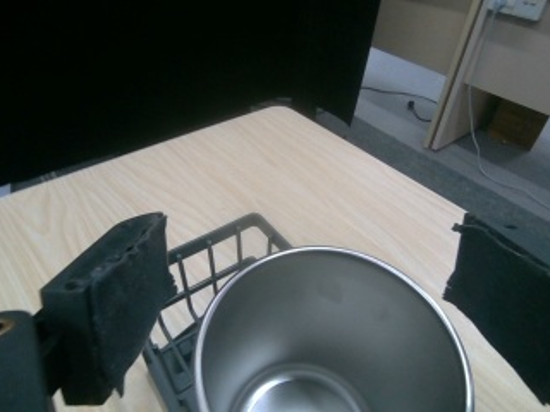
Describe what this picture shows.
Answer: A shiny metal cup and a dark grey wire-style basket are on a light wooden table between two black gripper jaws, with a black panel and some cables in the background.
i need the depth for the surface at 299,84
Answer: 138.7 cm
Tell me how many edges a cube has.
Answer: A cube has twelve edges.
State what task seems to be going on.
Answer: A gripper seems to be handling a metal cup near a dark rack on a table.
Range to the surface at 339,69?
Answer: 151.1 cm
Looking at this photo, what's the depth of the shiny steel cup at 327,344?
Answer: 16.9 cm
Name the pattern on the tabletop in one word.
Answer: Woodgrain
